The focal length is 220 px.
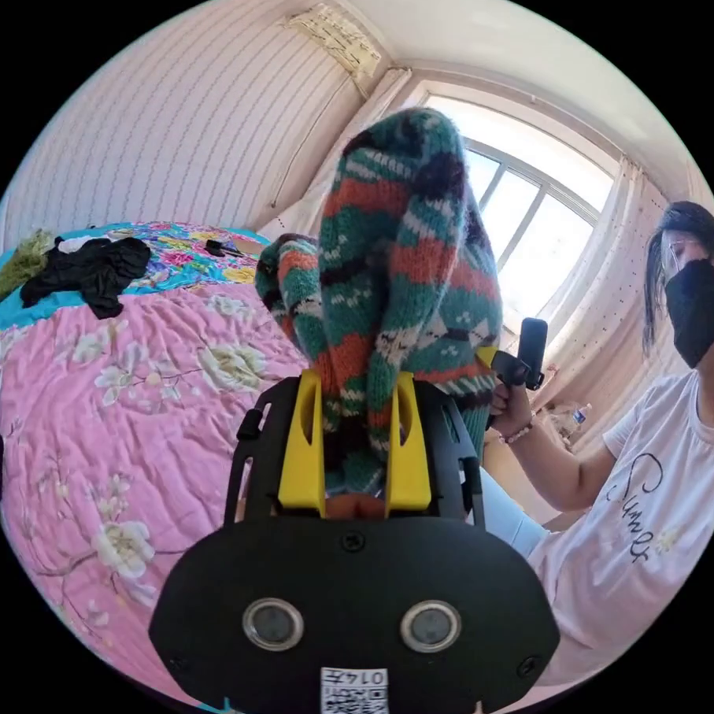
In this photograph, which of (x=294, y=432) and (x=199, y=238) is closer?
(x=294, y=432)

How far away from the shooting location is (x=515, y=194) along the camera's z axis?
1.199m

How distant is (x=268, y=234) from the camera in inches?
66.79

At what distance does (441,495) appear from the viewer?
59 mm

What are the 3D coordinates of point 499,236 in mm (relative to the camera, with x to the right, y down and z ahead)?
(1112, -966, 1383)

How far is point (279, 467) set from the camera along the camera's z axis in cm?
6.7

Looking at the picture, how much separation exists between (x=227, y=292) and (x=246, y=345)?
303mm

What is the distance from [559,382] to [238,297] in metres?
1.793

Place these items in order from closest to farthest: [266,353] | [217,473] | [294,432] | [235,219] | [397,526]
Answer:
[397,526]
[294,432]
[217,473]
[266,353]
[235,219]

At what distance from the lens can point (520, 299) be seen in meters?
1.338

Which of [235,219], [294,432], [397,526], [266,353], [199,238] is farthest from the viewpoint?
[235,219]

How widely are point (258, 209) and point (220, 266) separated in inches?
47.20

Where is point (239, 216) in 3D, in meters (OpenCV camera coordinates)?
(-1.002, -1.202, 1.528)

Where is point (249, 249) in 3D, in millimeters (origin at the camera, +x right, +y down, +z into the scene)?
(-675, -679, 1218)

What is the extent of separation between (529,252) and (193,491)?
2088mm

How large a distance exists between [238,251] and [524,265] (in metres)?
1.945

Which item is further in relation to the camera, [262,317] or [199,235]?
[199,235]

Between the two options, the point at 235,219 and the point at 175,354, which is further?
the point at 235,219

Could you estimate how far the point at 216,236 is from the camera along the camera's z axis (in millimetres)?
1164

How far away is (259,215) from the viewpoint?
1.654 metres

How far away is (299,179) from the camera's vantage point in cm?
164.8

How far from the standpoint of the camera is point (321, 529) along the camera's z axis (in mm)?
46
